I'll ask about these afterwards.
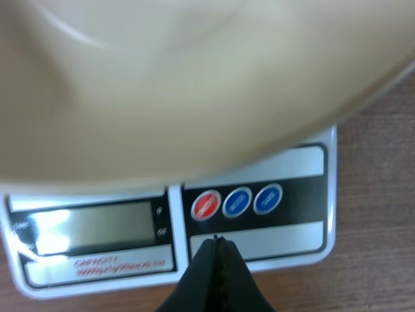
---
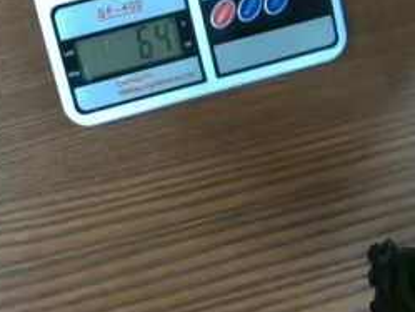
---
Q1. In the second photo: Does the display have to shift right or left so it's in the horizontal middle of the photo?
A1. right

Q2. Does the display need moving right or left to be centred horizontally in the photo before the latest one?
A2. right

